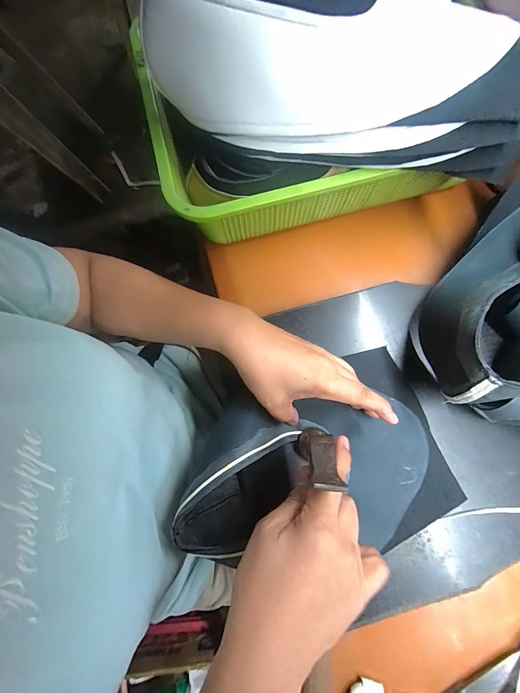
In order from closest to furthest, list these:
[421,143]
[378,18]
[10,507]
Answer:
[10,507], [378,18], [421,143]

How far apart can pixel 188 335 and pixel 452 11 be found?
339 mm

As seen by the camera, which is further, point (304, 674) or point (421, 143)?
point (421, 143)

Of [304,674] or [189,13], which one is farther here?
[189,13]

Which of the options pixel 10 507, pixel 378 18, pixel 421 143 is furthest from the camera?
pixel 421 143

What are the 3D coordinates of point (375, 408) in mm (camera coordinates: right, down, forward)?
(102, 55, 260)

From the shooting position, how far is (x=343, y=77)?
0.26 meters

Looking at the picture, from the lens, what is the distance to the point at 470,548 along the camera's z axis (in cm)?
28.5

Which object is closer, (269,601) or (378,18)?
(269,601)

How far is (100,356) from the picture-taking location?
10.36 inches

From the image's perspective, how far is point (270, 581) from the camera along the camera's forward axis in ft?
0.62

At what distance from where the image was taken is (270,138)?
26.4cm

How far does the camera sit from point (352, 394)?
25.7 cm

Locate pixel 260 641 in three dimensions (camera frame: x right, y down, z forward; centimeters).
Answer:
(0.0, 17.4, 17.6)

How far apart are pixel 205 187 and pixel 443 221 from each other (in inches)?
11.97

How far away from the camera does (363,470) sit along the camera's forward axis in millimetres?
301

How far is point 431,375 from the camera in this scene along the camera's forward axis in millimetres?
330

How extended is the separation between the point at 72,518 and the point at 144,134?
130.8 cm

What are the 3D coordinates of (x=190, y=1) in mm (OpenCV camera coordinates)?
(-48, -240, 210)

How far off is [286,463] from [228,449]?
71mm

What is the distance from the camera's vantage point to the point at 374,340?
1.106ft

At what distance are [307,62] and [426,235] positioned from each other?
0.24 metres

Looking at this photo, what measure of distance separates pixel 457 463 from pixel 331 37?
393 millimetres
